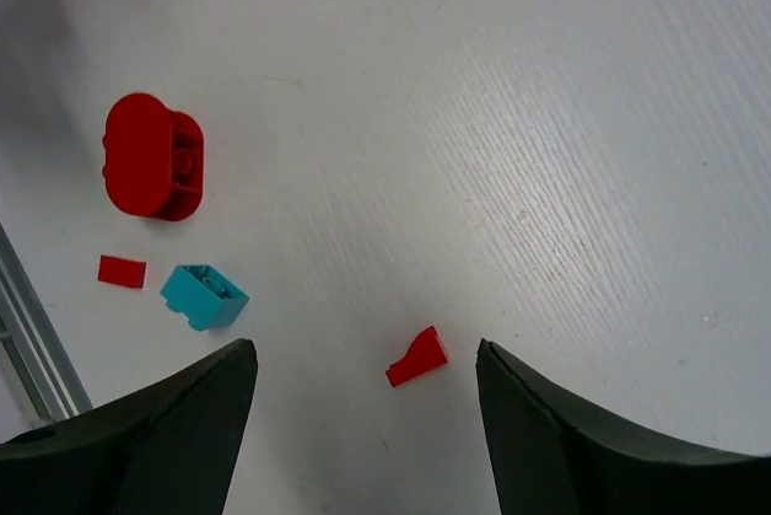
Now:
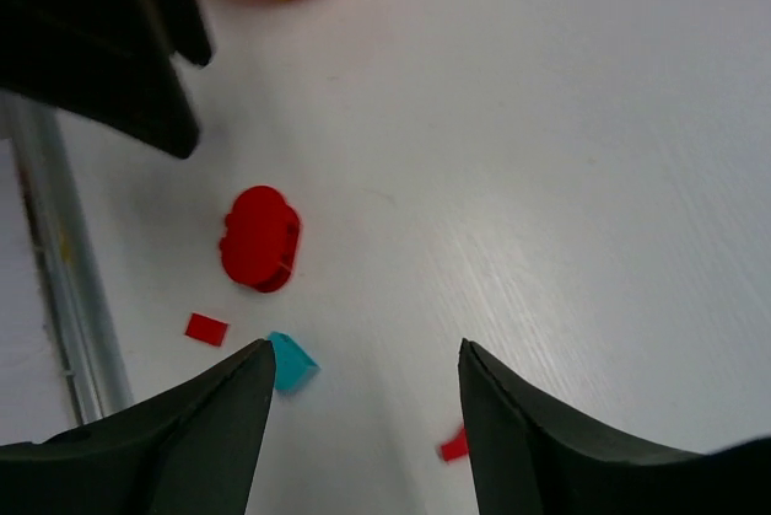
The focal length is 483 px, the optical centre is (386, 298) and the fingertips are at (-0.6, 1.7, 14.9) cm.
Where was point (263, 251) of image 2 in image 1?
[149, 175]
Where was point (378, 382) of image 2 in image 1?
[315, 306]
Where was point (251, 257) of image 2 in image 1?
[141, 184]
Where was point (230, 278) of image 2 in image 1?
[123, 212]
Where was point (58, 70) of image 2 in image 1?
out of view
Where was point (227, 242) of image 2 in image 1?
[109, 170]
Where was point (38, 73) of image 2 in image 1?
out of view
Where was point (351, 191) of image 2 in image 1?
[249, 82]
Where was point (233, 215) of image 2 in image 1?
[109, 136]
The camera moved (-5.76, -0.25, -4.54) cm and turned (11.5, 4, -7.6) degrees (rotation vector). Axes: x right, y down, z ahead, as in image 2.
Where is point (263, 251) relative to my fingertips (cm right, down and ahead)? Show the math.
Match in image 1: (149, 175)
Lens distortion: small
With the camera's turn undone = (149, 175) rotated by (-11.5, -4, 7.6) degrees = (128, 240)
Disparity in x = 128 − 263 = -135 px
Pixels from centre = 128 − 386 = -258 px
Depth = (focal length × move right − pixels from centre × move ahead) / disparity = (483 × (-5.76) − (-258) × (-4.54)) / (-135) = (-2782.08 − 1171.32) / (-135) = -3953.4 / (-135) = 29.3 cm
Right of the camera = (x − centre x) × depth / focal length = (263 − 386) × 29.3 / 483 = -7.5 cm
Down from the camera = (y − centre y) × depth / focal length = (251 − 298) × 29.3 / 483 = -2.9 cm
Offset = (right, down, depth) − fingertips = (-7.5, -2.9, 29.3) − (-0.6, 1.7, 14.9) = (-6.9, -4.6, 14.4) cm
Would the fingertips close on that exact spot? no
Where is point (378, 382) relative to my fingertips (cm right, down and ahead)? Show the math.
Match in image 1: (315, 306)
Lens distortion: small
With the camera's turn undone = (315, 306) rotated by (-11.5, -4, 7.6) degrees = (271, 393)
Disparity in x = 271 − 378 = -107 px
Pixels from centre = 271 − 386 = -115 px
Depth = (focal length × move right − pixels from centre × move ahead) / disparity = (483 × (-5.76) − (-115) × (-4.54)) / (-107) = (-2782.08 − 522.1) / (-107) = -3304.18 / (-107) = 30.9 cm
Right of the camera = (x − centre x) × depth / focal length = (378 − 386) × 30.9 / 483 = -0.5 cm
Down from the camera = (y − centre y) × depth / focal length = (382 − 298) × 30.9 / 483 = 5.4 cm
Offset = (right, down, depth) − fingertips = (-0.5, 5.4, 30.9) − (-0.6, 1.7, 14.9) = (0.1, 3.7, 16.0) cm
Would the fingertips close on that exact spot? no
